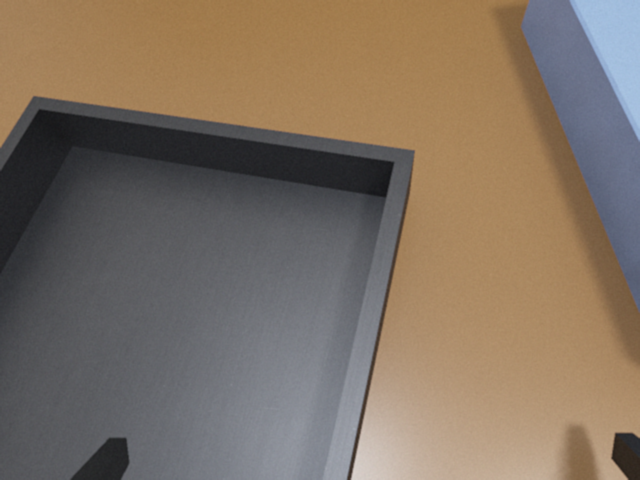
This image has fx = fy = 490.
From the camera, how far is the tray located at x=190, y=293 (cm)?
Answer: 14.8 centimeters from the camera.
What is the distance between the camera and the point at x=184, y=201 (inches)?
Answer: About 6.4 inches.
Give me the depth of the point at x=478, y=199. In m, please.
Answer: It's 0.156 meters away.
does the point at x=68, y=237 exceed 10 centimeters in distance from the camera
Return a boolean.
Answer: true
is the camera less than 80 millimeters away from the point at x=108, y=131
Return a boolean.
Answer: false
